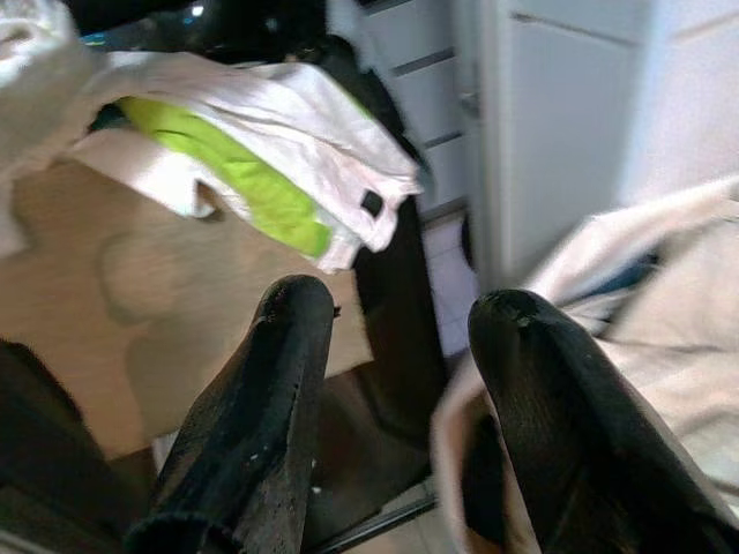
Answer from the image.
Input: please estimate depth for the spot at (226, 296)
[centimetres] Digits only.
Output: 45.3
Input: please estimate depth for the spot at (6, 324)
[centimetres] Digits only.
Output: 40.3
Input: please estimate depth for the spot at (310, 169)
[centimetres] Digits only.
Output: 39.1
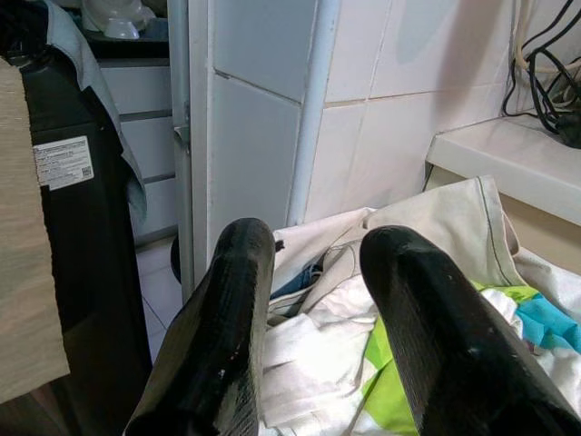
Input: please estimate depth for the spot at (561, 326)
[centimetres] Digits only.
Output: 28.5
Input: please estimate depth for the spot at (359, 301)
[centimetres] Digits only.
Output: 28.2
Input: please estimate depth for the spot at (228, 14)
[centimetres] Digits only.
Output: 29.6
